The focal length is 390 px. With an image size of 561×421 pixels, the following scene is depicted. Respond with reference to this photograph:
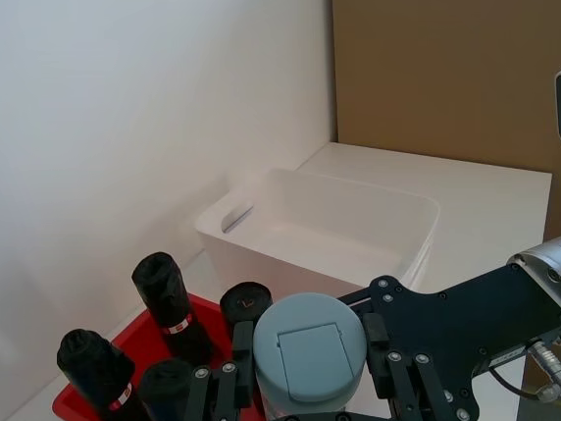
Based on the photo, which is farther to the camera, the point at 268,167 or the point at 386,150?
the point at 386,150

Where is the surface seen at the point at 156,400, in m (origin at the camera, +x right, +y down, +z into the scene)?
(-0.086, 0.132, 0.270)

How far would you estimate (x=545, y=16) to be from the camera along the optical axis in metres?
0.629

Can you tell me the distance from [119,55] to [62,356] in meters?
0.344

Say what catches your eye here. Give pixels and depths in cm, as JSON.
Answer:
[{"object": "black rolls", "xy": [169, 299], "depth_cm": 38.6}]

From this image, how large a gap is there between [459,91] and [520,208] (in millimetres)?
261

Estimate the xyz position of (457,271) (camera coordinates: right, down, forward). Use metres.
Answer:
(0.260, 0.089, 0.557)

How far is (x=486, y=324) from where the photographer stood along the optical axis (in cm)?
19.9

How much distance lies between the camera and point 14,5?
373mm

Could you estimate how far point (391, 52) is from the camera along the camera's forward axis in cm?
79.3

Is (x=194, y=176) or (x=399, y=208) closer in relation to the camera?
(x=399, y=208)

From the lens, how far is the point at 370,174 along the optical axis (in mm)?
815

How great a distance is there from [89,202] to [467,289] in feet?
1.418

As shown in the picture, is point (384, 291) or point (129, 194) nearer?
point (384, 291)

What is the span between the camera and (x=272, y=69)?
725mm

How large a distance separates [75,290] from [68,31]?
0.299m

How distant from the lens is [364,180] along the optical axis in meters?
0.800

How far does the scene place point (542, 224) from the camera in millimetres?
620
